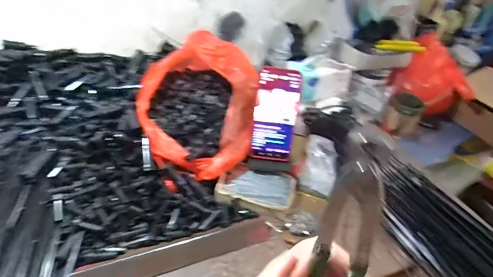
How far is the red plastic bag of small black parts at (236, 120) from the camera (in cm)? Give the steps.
Endpoints: (201, 29), (201, 180)
Physical size ≈ 28.0 cm
Size in pixels = 180 - 29 = 151 px
Focal length ≈ 320 px
Depth = focal length * physical size / size in pixels = 320 * 28.0 / 151 = 59.3 cm
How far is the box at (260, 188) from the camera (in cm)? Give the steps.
Endpoints: (217, 183), (295, 194)
Physical size ≈ 14.0 cm
Size in pixels = sqrt((295 - 217)^2 + (194 - 183)^2) = 79 px
Depth = focal length * physical size / size in pixels = 320 * 14.0 / 79 = 56.7 cm
